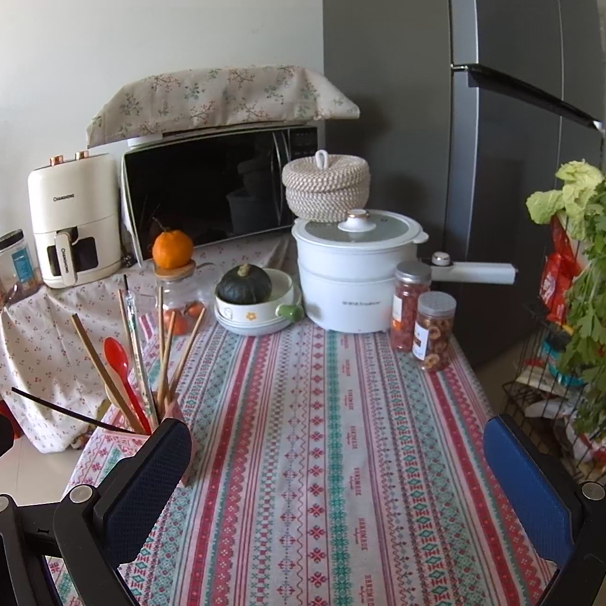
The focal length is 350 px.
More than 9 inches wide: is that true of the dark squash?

no

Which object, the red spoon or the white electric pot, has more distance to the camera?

That would be the white electric pot.

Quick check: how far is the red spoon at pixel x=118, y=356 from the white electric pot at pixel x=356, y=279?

It comes to 15.1 inches.

